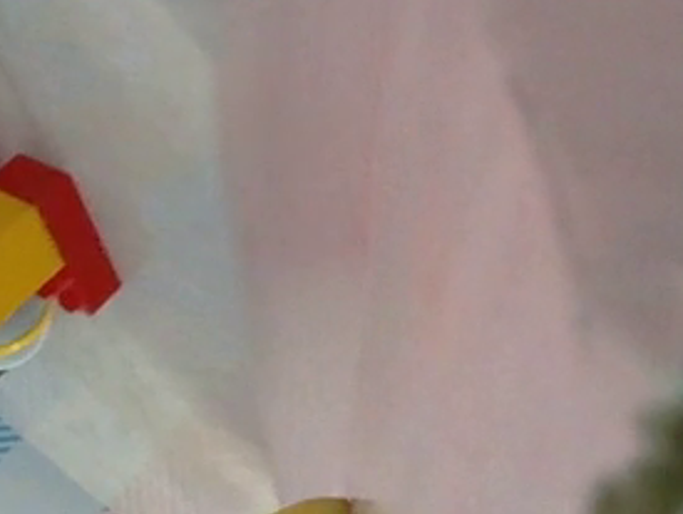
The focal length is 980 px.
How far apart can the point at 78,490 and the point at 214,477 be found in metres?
0.303

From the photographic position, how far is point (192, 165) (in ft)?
1.023

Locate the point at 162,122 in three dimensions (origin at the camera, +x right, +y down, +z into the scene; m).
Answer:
(-0.056, -0.042, 0.305)

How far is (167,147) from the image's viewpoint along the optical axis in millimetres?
314

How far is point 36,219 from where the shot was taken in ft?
1.195

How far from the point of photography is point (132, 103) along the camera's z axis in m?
0.307

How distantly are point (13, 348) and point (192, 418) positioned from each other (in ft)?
0.297

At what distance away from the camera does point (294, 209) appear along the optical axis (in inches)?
11.58

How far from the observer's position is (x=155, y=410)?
1.645ft

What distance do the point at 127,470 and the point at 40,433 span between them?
10.3 cm

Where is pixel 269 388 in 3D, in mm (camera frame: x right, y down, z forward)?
(-29, 52, 398)

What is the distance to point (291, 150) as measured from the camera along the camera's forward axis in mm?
274

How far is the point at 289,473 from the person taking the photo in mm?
448

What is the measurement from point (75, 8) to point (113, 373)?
256 mm

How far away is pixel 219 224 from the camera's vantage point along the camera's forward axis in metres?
0.328

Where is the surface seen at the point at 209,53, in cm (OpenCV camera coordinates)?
(-3.6, -5.6, 26.4)

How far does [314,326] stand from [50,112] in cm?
12.1
